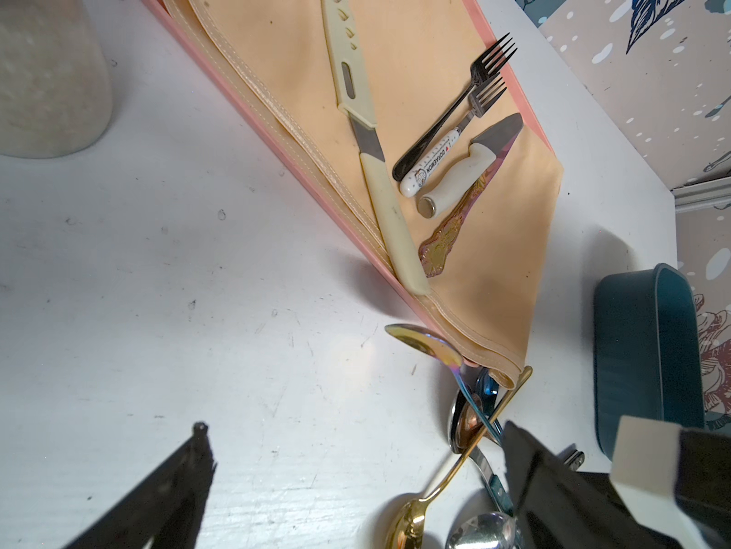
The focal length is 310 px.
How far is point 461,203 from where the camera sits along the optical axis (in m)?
0.27

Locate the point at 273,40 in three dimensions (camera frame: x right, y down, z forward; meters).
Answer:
(-0.058, -0.137, 0.188)

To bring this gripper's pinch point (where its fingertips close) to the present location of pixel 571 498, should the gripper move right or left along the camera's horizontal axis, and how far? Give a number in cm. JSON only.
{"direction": "right", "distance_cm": 4.5}

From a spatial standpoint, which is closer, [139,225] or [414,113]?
[139,225]

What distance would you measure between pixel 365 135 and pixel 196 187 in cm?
11.7

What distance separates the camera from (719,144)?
0.60 meters

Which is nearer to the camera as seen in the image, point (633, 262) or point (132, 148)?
point (132, 148)

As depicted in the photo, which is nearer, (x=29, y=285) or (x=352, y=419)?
(x=29, y=285)

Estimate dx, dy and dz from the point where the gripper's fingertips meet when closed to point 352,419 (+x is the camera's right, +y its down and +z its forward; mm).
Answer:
(-7, 41, 109)

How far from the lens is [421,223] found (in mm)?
244

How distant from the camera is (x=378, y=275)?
0.23 metres

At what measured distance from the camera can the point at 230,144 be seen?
0.574 ft

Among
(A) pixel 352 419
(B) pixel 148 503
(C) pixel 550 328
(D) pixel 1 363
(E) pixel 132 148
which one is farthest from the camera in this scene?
(C) pixel 550 328

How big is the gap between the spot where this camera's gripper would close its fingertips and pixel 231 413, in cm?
10.1

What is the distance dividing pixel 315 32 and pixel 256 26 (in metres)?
0.04

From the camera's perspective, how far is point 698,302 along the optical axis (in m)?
0.66

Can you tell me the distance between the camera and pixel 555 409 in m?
0.34

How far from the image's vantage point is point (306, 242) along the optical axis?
0.20m

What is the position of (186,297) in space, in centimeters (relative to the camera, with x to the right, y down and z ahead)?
(-9.3, 1.1, 15.8)

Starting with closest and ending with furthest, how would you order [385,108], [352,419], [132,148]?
[132,148]
[352,419]
[385,108]

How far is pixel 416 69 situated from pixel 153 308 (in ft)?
0.83

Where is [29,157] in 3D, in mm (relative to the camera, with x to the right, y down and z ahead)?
(-143, -47, 126)

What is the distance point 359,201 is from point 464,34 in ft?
0.69

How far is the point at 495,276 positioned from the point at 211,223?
23.8 cm

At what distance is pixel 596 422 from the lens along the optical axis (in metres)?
0.39

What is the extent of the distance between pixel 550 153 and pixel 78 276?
1.357 feet

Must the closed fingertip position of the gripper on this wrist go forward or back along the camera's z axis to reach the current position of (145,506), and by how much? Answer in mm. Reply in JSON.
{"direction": "back", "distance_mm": 27}
